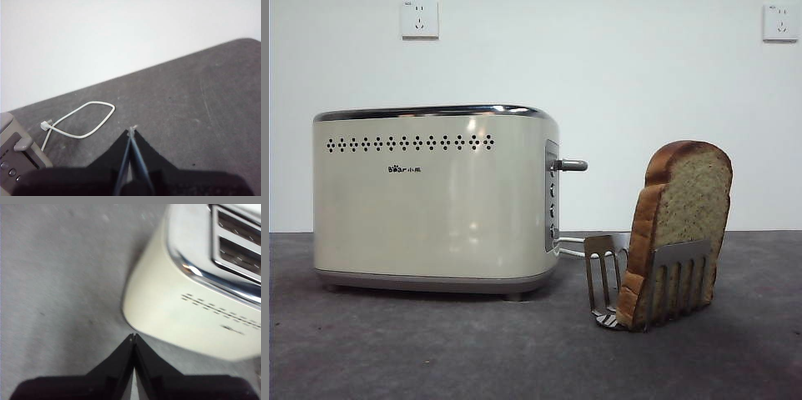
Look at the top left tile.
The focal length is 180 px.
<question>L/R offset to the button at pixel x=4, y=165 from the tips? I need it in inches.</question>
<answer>8.7 in left to line up with the button at pixel x=4, y=165.</answer>
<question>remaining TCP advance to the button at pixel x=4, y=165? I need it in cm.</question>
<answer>Estimated 13.8 cm.</answer>
